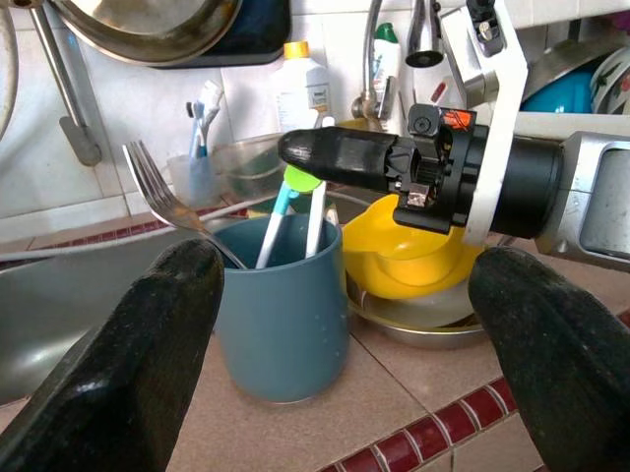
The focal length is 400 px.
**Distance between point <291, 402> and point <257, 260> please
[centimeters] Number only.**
9.2

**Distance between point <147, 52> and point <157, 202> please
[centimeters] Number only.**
41.7

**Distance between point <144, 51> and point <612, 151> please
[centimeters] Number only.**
57.6

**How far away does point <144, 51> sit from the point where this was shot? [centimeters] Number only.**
55.1

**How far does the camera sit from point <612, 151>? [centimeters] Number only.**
16.4

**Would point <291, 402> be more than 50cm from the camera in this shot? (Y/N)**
N.

